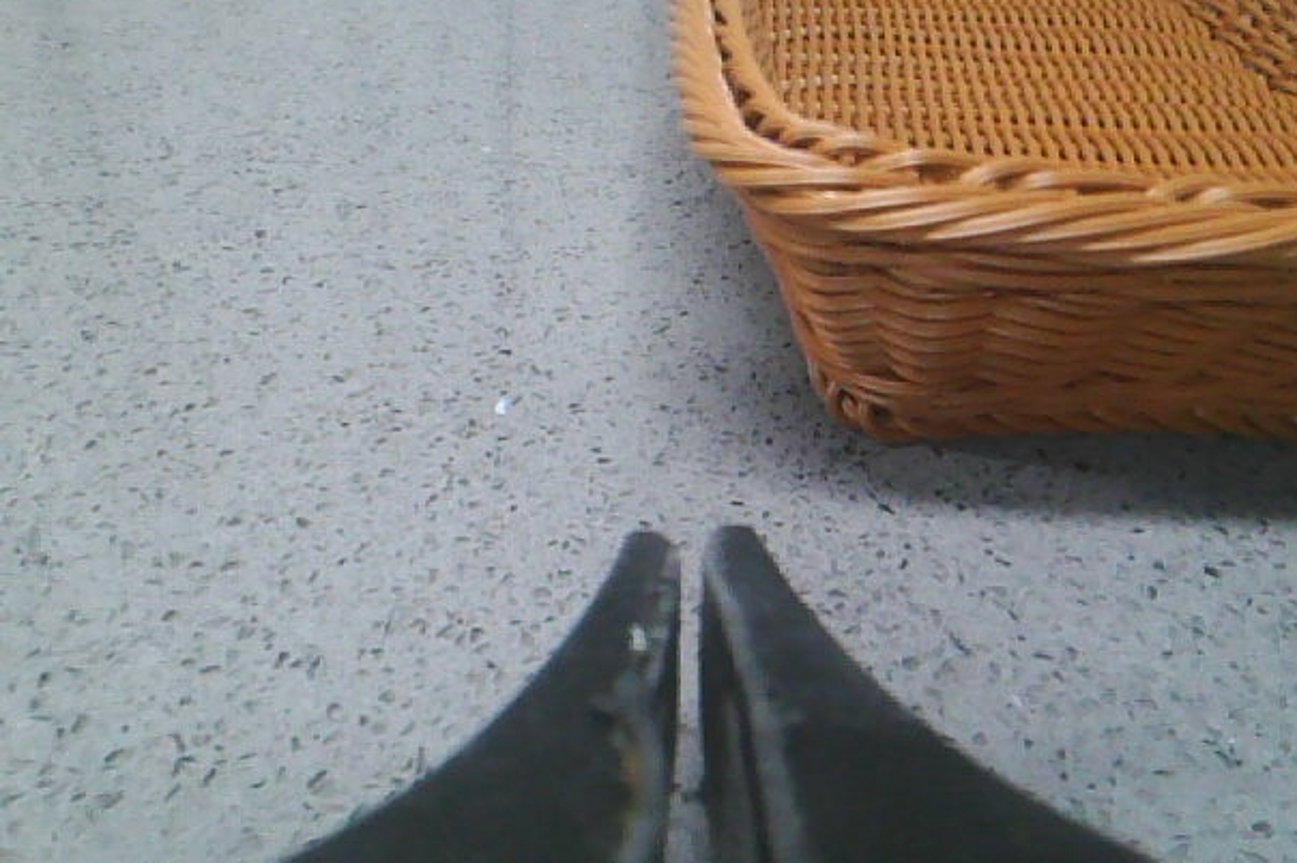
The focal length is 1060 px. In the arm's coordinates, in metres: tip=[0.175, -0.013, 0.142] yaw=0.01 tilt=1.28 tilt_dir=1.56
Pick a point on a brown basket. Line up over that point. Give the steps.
Brown basket: at (1038, 134)
Going straight down, the gripper lands at: (653, 837)
Offset right in the picture ≈ 0.107 m
Offset up in the picture ≈ 0.215 m
Picture right, in the arm's axes = (cos(yaw), sin(yaw)) = (cos(0.01), sin(0.01)) = (1.000, 0.010)
Picture up, in the arm's axes = (-sin(yaw), cos(yaw)) = (-0.010, 1.000)
Move = offset right × picture right + offset up × picture up = 0.107 × (1.000, 0.010) + 0.215 × (-0.010, 1.000) = (0.105, 0.216) m
Target = tip + move = (0.175, -0.013) + (0.105, 0.216) = (0.280, 0.203) m
Length of the move = √(0.105² + 0.216²) = 0.240 m
Lined up already (within 0.02 m)? 0.240 ≥ 0.02, so no
